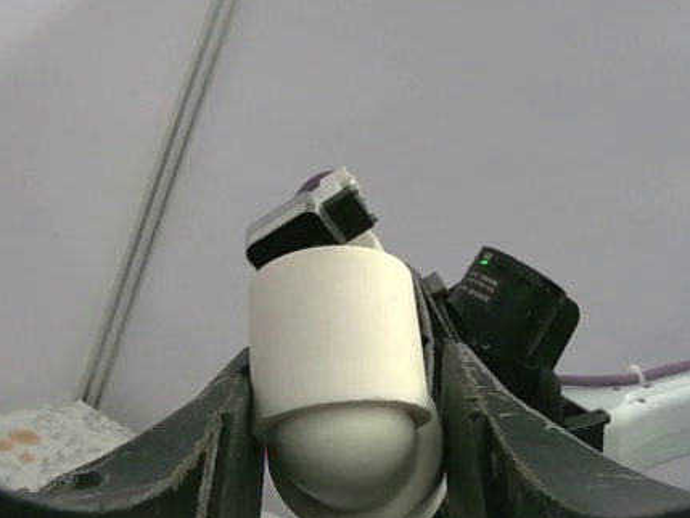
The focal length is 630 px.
camera to the point at (161, 12) distance pls
Measure in inches. 34.6 in, roughly.
i need the depth for the point at (118, 57)
Measure in inches. The camera is 33.1 in from the point at (118, 57).
Tell me the distance from the viewpoint to the point at (430, 221). Measure in inches. The camera is 33.4 in from the point at (430, 221).
What's the range from the camera to the point at (605, 261) (inches)? 30.3 in.
